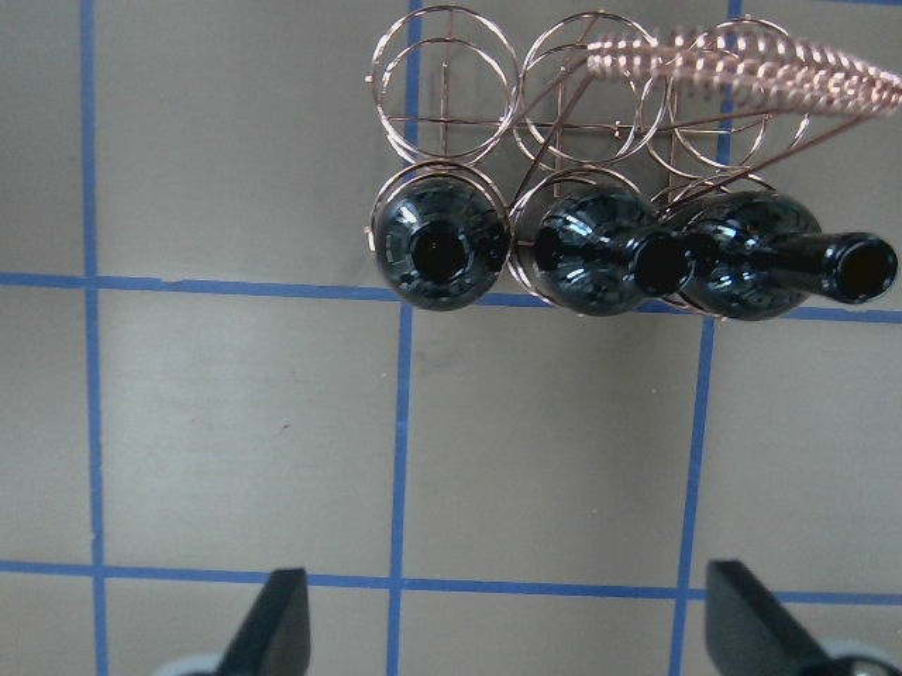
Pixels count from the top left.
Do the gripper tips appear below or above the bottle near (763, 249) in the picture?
below
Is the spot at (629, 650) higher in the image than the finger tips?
no
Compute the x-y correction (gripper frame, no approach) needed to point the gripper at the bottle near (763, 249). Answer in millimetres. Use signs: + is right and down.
(140, -87)
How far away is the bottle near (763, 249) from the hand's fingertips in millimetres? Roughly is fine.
236
